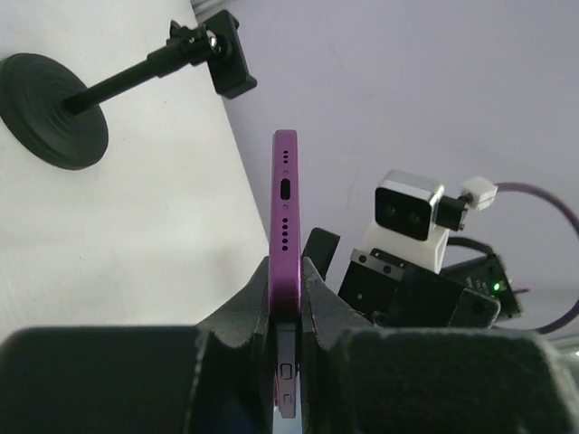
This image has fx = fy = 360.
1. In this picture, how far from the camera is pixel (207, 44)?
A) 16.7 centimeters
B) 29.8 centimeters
B)
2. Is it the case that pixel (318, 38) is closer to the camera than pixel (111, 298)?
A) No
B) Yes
A)
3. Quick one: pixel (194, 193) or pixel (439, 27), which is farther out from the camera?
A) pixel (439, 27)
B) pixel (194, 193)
A)
